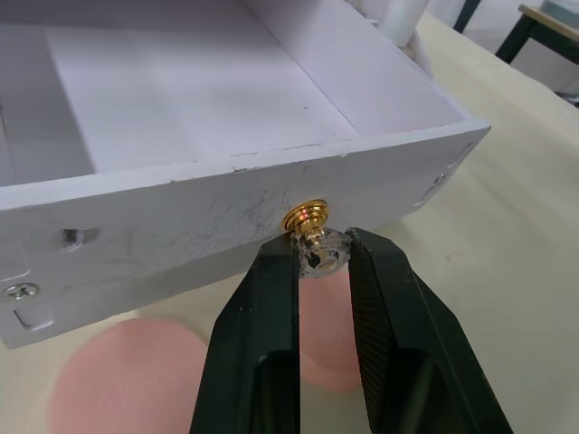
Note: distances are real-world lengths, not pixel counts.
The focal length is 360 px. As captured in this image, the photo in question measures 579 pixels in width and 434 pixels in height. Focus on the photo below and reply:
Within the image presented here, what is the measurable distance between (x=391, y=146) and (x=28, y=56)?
15.4 centimetres

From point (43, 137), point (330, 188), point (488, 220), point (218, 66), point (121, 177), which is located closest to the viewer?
point (121, 177)

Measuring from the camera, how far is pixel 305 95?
18.3 centimetres

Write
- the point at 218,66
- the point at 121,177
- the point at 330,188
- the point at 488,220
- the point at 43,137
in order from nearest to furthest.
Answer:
the point at 121,177
the point at 330,188
the point at 43,137
the point at 218,66
the point at 488,220

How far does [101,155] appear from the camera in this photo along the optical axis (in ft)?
0.409

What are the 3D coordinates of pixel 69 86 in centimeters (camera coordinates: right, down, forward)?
(-8.9, -5.2, 14.4)

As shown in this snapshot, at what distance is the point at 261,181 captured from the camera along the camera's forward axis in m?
0.076

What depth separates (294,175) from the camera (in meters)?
0.081

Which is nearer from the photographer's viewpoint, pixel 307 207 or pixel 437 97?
pixel 307 207

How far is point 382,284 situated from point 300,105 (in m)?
0.126

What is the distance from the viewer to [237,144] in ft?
0.482

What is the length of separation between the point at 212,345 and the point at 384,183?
0.069m

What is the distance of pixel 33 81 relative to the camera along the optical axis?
5.56 inches

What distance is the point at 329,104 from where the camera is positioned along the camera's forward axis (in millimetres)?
184

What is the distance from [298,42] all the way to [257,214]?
0.504 feet

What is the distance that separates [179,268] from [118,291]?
0.049ft

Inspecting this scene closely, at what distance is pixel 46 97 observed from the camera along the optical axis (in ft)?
0.451

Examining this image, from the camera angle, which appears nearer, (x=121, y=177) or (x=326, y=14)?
(x=121, y=177)

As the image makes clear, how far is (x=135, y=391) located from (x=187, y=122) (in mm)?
101

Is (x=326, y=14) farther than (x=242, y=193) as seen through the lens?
Yes

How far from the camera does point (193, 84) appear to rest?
16.3 centimetres

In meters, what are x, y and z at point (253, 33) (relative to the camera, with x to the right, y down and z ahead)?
(-0.020, -0.109, 0.214)

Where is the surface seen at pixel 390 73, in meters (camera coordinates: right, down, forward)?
(0.046, -0.064, 0.160)
